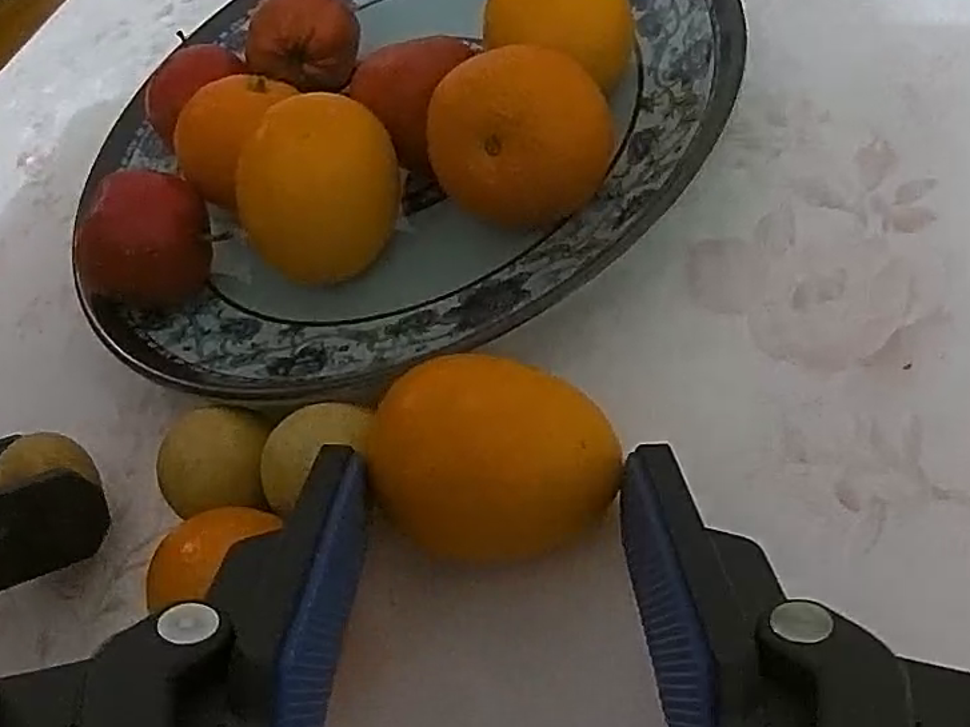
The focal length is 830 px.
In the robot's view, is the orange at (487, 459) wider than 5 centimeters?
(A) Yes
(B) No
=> (B)
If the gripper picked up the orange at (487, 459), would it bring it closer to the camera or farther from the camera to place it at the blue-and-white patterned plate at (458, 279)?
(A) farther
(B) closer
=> (A)
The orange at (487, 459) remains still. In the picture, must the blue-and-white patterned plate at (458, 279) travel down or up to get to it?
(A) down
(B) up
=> (A)
